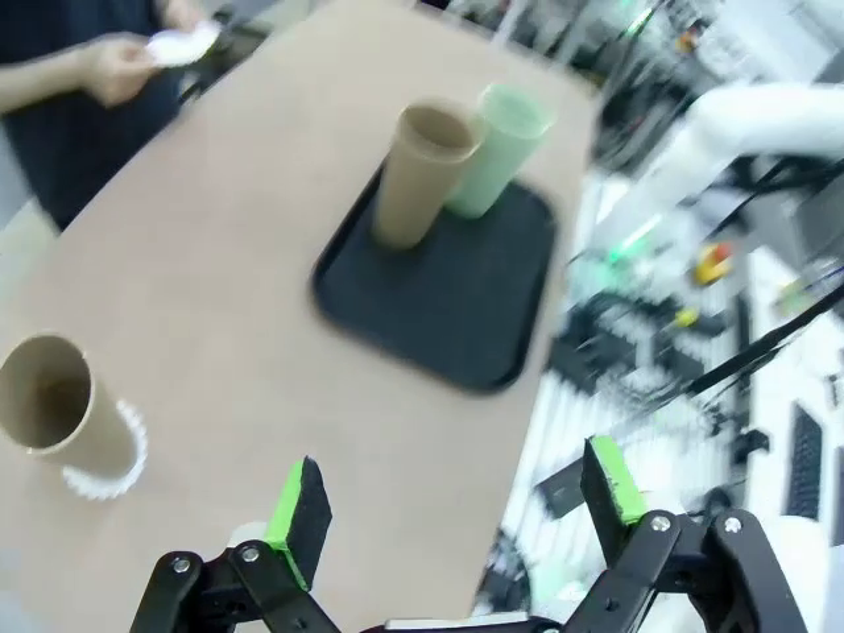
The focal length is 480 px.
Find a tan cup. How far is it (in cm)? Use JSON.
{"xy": [417, 198], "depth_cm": 49.4}
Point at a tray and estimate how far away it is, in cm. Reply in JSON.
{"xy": [450, 303], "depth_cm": 56.2}
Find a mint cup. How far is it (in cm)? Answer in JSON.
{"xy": [511, 106], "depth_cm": 54.7}
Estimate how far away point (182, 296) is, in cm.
47.1
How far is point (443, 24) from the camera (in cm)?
89.4
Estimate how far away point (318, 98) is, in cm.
67.0
